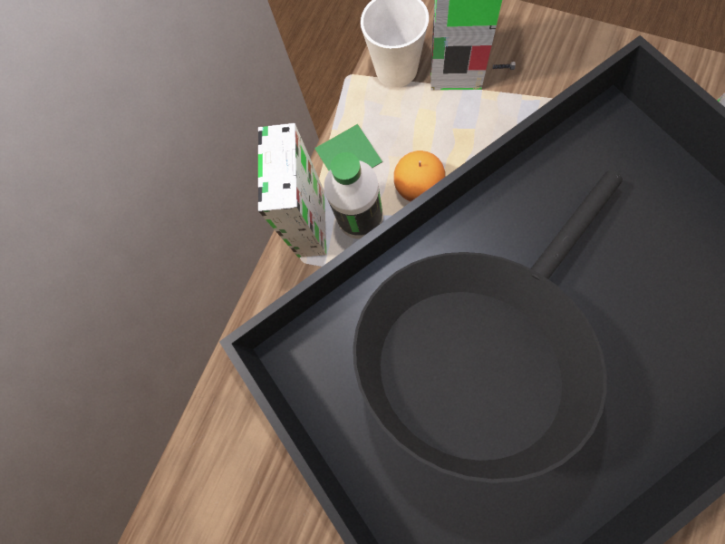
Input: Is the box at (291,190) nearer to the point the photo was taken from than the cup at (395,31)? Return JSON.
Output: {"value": true}
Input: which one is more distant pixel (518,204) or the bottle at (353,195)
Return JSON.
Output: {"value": "pixel (518,204)"}
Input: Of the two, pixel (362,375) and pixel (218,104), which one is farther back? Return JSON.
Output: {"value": "pixel (218,104)"}
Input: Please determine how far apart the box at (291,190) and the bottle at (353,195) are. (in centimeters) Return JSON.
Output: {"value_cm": 7.3}
